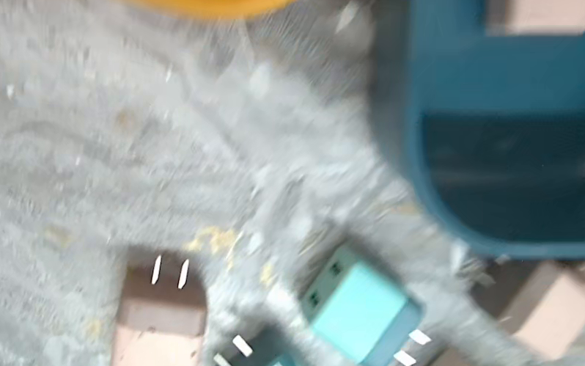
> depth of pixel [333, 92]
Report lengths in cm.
25.0 centimeters
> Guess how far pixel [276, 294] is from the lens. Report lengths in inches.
10.5 inches
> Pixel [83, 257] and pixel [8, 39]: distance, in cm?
10.3 centimeters
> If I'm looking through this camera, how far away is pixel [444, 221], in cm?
20.6 centimeters
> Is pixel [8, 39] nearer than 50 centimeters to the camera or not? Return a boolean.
true
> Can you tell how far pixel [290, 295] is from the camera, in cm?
26.7 centimeters
